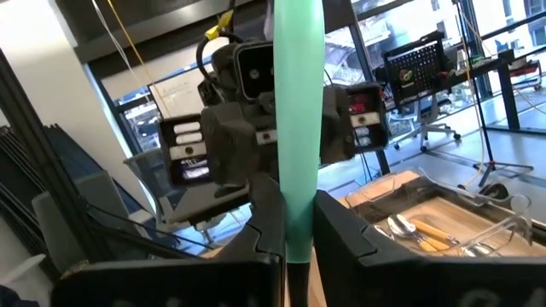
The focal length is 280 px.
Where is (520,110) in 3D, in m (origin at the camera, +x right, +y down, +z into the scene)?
(2.675, -0.470, 3.017)

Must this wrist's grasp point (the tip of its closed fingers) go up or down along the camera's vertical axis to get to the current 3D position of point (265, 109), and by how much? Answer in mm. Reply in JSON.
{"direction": "up", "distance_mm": 55}

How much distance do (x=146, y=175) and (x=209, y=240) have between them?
2.712 feet

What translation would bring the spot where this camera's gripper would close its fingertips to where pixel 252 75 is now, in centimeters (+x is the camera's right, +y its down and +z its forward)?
(-3.2, -8.5, 12.8)

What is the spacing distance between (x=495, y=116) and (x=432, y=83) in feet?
5.598

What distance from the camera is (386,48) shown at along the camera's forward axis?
356.1 centimetres

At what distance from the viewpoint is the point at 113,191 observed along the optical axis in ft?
5.851

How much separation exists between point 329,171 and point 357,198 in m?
2.805

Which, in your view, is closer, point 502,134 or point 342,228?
point 342,228

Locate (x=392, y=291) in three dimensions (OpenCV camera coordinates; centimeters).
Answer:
(2.0, 2.5, 4.9)

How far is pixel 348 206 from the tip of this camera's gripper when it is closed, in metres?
0.608

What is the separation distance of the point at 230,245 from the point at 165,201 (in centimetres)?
227.4

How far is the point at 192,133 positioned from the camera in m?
0.219

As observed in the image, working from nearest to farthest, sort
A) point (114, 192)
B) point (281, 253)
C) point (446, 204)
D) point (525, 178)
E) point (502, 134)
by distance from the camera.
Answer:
point (281, 253), point (446, 204), point (114, 192), point (525, 178), point (502, 134)

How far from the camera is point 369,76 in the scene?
11.762 feet

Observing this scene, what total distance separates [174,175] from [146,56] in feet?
11.591

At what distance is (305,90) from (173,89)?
11.251ft

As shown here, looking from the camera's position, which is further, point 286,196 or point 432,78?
point 432,78

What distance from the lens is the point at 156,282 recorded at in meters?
0.034

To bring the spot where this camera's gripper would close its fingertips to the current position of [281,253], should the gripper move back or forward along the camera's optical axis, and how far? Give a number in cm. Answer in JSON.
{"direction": "back", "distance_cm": 4.4}

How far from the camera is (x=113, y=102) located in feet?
10.848

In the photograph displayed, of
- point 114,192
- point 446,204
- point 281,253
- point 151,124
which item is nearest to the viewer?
point 281,253

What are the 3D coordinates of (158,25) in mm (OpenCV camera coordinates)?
(-1362, -1449, 3104)

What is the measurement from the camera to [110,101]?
3292 millimetres

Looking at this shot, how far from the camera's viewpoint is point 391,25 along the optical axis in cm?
350.1

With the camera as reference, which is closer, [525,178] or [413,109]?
[525,178]

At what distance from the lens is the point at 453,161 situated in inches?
103.57
